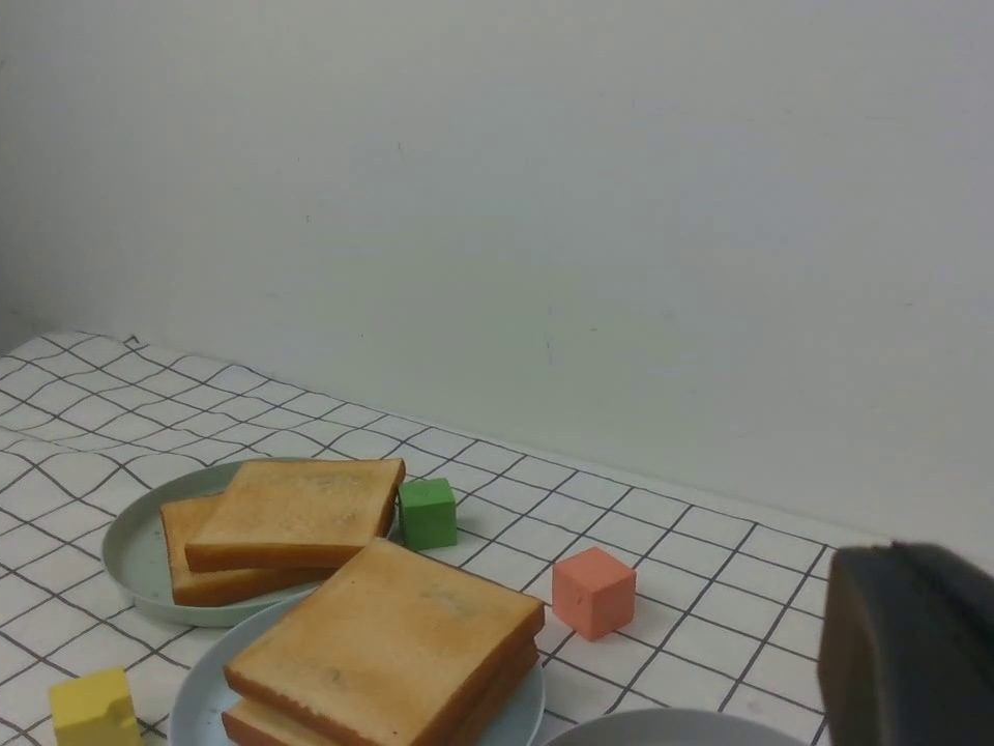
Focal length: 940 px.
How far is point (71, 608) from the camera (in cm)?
57.8
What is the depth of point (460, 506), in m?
0.69
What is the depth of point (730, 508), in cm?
68.3
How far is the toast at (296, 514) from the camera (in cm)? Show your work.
Physical size ≈ 11.7 cm
Edges: (212, 516), (392, 513)
Size in the image = √((392 - 212)² + (516 - 513)²) = 180 px
Depth = focal length × physical size / size in the image = 940 × 11.7 / 180 = 61.1 cm
